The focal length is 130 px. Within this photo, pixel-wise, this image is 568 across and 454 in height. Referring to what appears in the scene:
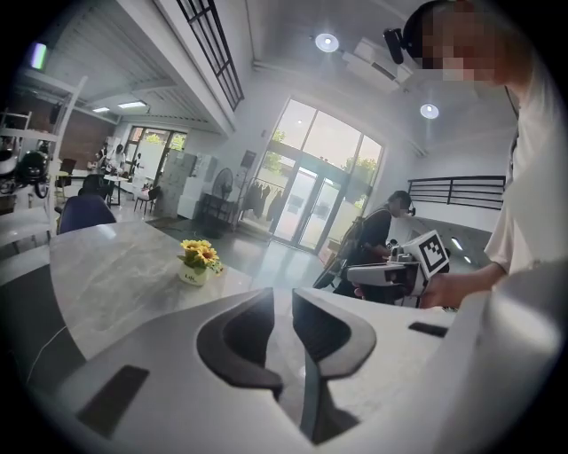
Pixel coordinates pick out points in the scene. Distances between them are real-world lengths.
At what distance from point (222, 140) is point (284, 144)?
1.912 metres

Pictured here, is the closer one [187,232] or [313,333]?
[313,333]

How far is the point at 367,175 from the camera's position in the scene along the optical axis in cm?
401.6

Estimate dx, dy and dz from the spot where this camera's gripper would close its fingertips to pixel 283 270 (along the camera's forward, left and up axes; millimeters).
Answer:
(2614, -42, -942)

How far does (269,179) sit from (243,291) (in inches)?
146.48

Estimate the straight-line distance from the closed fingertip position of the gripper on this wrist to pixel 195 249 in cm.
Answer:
50.0

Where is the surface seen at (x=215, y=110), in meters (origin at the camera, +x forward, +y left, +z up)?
(2.177, 1.432, 2.464)

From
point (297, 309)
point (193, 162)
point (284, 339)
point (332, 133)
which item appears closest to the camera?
point (297, 309)

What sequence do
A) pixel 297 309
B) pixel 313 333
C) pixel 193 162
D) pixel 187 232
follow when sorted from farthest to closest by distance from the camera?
pixel 193 162, pixel 187 232, pixel 297 309, pixel 313 333

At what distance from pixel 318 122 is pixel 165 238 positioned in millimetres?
4936

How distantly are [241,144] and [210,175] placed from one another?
4.219 ft

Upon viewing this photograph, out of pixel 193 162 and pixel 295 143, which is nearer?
pixel 193 162

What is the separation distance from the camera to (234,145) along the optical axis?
351.0cm

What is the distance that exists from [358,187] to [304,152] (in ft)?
7.043

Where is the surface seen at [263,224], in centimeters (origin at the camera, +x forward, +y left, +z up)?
(405.5, 55.7, -4.3)

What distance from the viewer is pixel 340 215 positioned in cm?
420.8

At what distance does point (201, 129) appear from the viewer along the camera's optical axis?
3.279 meters

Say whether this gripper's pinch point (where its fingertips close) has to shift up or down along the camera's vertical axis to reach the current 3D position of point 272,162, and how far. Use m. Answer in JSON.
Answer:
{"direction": "up", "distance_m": 1.908}

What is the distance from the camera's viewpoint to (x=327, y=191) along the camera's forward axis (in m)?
4.128

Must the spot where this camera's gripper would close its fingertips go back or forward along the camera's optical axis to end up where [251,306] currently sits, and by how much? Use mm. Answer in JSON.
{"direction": "back", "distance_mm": 29}

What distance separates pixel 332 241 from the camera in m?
3.981

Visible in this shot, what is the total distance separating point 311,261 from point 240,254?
2083 millimetres

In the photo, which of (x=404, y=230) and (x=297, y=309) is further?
(x=404, y=230)

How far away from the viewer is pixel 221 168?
140.54 inches

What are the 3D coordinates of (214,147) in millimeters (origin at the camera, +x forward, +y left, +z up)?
(3441, 2019, 2296)

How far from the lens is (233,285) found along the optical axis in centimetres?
58.2

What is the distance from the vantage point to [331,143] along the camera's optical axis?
3.825 meters
